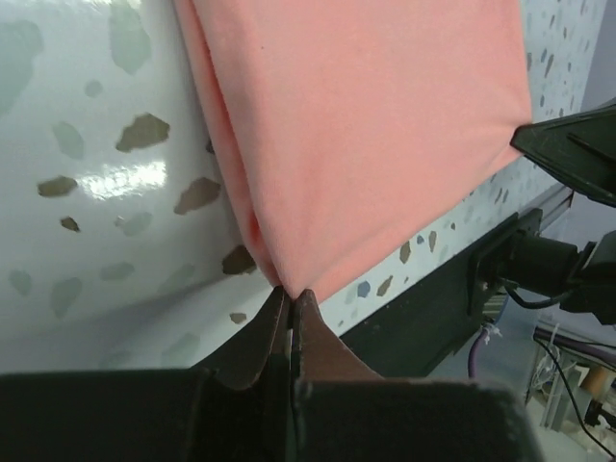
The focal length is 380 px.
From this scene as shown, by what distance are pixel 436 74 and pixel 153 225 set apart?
0.17 metres

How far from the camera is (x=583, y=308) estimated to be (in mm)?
361

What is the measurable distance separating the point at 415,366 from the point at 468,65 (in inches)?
9.75

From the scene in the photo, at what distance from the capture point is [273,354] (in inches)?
3.26

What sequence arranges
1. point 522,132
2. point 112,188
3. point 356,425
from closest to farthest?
point 356,425, point 112,188, point 522,132

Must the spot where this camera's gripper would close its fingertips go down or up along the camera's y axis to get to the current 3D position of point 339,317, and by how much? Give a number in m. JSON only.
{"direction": "down", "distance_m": 0.029}

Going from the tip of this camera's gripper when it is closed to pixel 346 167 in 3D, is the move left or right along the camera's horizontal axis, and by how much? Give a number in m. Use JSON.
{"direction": "right", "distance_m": 0.022}

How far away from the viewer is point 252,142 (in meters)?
0.13

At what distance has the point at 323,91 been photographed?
6.24 inches

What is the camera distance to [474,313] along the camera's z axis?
40.9 centimetres

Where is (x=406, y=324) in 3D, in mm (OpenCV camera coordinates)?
(75, 74, 306)

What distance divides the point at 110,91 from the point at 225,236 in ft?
0.23

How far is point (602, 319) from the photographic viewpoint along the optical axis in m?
0.35

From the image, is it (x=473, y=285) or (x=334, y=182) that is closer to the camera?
(x=334, y=182)

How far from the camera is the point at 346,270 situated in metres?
0.17

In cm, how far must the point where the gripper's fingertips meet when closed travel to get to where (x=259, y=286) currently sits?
4.1

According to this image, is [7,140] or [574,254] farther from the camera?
[574,254]

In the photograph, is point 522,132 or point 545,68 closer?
point 522,132

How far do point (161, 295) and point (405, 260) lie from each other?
0.19 meters

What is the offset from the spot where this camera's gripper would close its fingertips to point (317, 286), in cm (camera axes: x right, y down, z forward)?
(0.9, -0.3, 0.9)

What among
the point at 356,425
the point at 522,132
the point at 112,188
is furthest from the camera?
the point at 522,132

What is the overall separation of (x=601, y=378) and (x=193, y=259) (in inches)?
56.82

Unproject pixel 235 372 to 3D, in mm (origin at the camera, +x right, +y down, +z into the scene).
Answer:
(-15, 27, 72)

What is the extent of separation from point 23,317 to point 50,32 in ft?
0.28

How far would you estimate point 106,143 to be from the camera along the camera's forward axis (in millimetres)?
120

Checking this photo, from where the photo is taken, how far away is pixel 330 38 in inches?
6.25

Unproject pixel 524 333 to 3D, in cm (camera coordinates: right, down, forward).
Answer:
(36.3, 17.2, 64.3)
